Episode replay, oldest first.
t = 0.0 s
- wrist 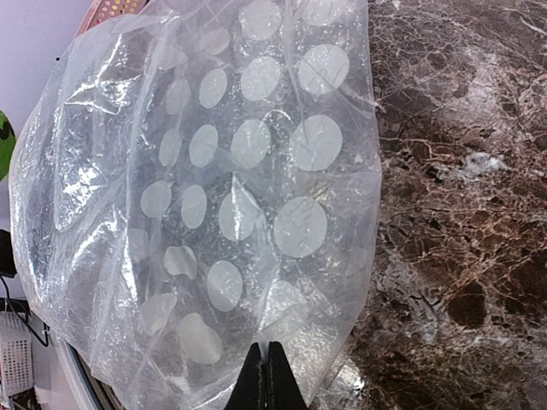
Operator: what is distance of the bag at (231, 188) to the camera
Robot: Looks like 6.3 inches.
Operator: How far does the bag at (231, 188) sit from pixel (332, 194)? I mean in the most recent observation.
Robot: About 2.3 inches apart.
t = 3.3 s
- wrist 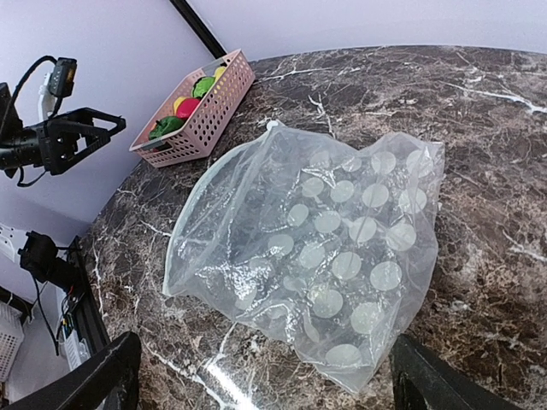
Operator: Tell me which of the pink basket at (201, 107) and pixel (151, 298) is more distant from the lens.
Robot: I'd go with the pink basket at (201, 107).
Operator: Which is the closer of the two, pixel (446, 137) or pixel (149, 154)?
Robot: The closer one is pixel (446, 137).
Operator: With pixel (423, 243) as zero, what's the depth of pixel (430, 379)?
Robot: Looks like -6.2 inches.
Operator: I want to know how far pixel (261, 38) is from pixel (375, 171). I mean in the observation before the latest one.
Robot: ~4.3 inches
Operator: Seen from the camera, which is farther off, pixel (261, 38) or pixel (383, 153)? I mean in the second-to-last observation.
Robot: Probably pixel (261, 38).
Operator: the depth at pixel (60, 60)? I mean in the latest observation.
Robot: Looks like 10.9 inches.
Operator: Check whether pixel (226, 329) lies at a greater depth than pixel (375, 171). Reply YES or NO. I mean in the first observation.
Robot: YES
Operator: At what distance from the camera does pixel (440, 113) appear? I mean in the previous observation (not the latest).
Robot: That's 4.2 inches.
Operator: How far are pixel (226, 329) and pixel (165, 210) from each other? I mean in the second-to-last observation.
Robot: roughly 3.5 inches
